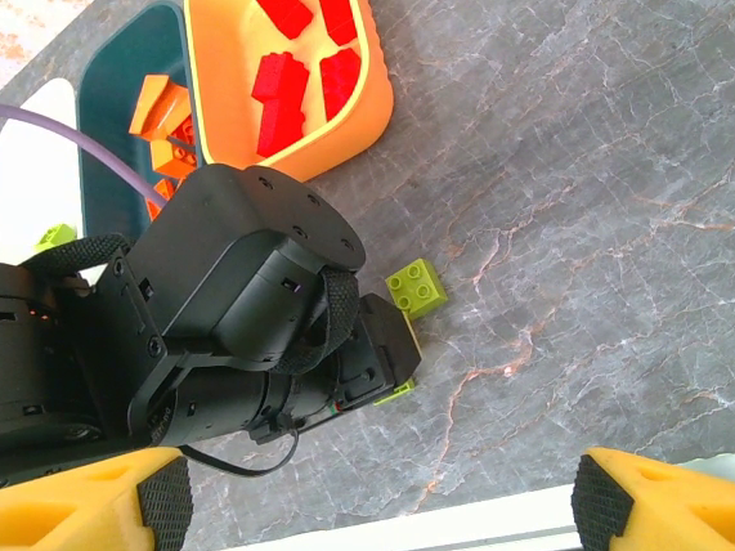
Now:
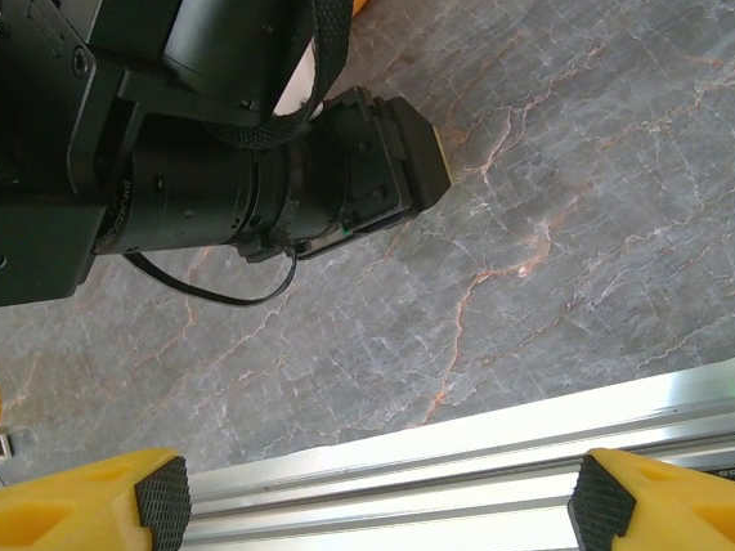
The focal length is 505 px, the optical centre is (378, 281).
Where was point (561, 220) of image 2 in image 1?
[542, 328]
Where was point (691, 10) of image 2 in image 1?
[643, 163]
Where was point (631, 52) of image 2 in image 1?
[597, 191]
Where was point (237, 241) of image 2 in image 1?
moved
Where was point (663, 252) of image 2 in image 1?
[629, 361]
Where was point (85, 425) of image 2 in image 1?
hidden
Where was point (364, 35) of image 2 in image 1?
[378, 161]
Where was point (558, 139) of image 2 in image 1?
[538, 258]
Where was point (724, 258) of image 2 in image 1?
[681, 368]
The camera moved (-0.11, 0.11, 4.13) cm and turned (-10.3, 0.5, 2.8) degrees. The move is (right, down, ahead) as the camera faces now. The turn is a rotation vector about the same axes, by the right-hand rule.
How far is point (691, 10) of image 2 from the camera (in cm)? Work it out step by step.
Match in image 1: (643, 163)
Lens distortion: small
Corrected for the turn = (643, 163) rotated by (10.3, -0.5, -2.8) degrees = (645, 49)
Parallax in x = 645 - 691 = -46 px
Pixels from centre = 645 - 378 = 267 px
Depth = (focal length * move right - pixels from centre * move ahead) / parallax = (505 * (-0.11) - 267 * 4.13) / (-46) = (-55.55 - 1102.71) / (-46) = -1158.26 / (-46) = 25.2 cm
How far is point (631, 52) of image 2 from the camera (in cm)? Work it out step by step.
Match in image 1: (597, 191)
Lens distortion: small
Corrected for the turn = (597, 191) rotated by (10.3, -0.5, -2.8) degrees = (596, 82)
Parallax in x = 596 - 631 = -35 px
Pixels from centre = 596 - 378 = 218 px
Depth = (focal length * move right - pixels from centre * move ahead) / parallax = (505 * (-0.11) - 218 * 4.13) / (-35) = (-55.55 - 900.34) / (-35) = -955.89 / (-35) = 27.3 cm
